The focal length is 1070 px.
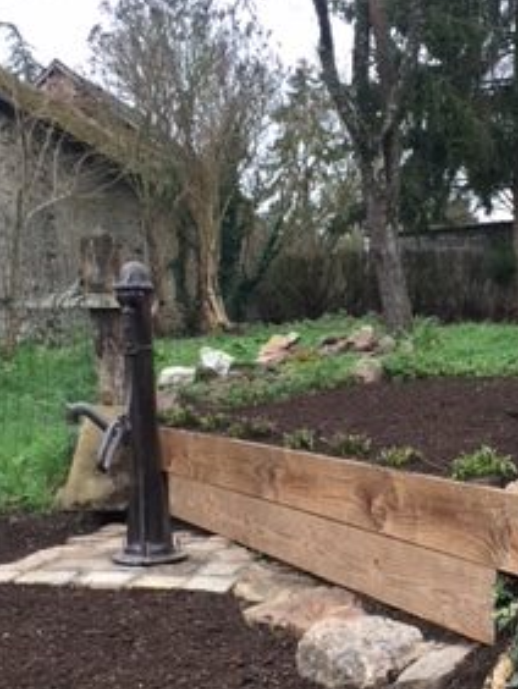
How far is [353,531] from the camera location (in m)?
3.10

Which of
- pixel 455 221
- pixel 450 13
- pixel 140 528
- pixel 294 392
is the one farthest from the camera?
pixel 455 221

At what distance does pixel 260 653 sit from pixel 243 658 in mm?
53

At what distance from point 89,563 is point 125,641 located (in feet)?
3.36

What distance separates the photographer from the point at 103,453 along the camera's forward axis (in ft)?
13.3

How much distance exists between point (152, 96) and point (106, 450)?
42.9 feet

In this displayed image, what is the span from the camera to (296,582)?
3392mm

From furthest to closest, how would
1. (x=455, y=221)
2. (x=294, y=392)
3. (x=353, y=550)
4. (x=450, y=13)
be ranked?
1. (x=455, y=221)
2. (x=450, y=13)
3. (x=294, y=392)
4. (x=353, y=550)

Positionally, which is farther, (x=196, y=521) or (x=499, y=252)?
(x=499, y=252)

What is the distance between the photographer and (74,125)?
57.4ft

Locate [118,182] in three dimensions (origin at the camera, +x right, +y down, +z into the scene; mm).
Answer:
(-2424, -2765, 19268)

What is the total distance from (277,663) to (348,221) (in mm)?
15602

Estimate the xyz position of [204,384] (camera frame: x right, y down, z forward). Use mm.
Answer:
(-335, 255, 6602)

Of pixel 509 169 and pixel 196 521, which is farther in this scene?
pixel 509 169

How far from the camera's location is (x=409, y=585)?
9.07 feet

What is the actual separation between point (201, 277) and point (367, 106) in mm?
3752

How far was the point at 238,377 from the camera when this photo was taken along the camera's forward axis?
6.84 m

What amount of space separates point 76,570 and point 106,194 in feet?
53.6

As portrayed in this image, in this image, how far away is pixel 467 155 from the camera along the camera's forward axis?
15414 millimetres

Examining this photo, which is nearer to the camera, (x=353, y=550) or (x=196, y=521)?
(x=353, y=550)

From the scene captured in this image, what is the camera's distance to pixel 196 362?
8.08m

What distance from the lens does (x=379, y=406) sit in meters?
4.85

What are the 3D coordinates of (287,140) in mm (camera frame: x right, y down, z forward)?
(502, -3452, 19025)
